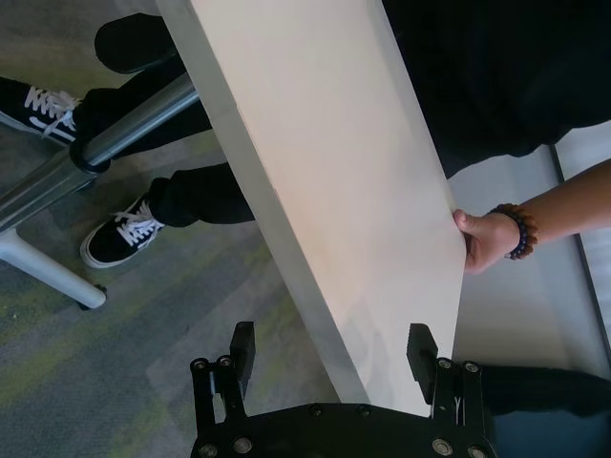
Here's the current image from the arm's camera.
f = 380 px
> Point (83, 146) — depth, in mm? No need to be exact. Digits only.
461
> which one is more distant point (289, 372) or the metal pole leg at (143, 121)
point (289, 372)
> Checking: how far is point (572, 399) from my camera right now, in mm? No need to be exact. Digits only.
1353
